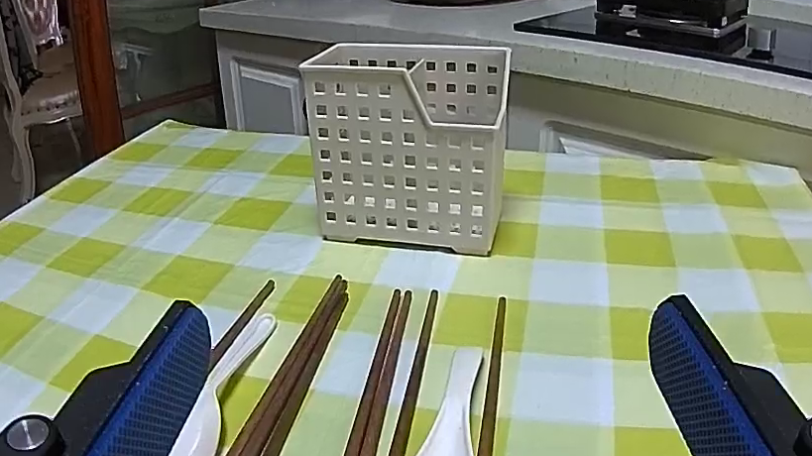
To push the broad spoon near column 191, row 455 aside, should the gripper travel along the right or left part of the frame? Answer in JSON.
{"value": "left"}

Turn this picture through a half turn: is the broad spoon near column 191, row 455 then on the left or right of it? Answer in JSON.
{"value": "right"}

